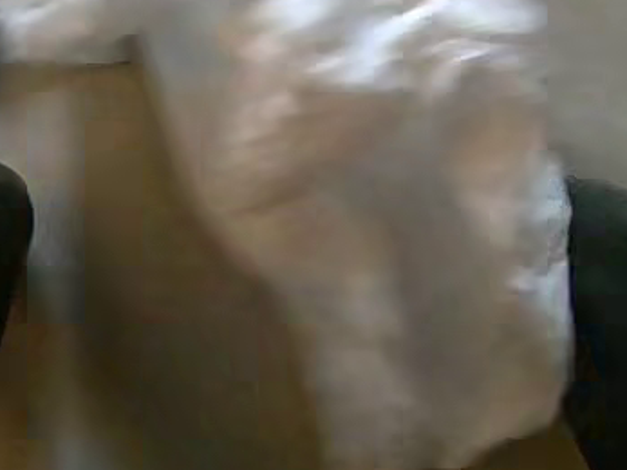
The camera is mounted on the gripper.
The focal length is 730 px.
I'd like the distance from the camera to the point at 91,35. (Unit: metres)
0.082 m
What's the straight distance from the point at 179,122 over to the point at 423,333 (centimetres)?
3.6 cm
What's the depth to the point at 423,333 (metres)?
0.081 m
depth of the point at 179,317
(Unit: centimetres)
9.6 cm
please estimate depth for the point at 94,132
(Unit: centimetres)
10.3 cm
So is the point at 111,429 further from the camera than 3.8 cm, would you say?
Yep
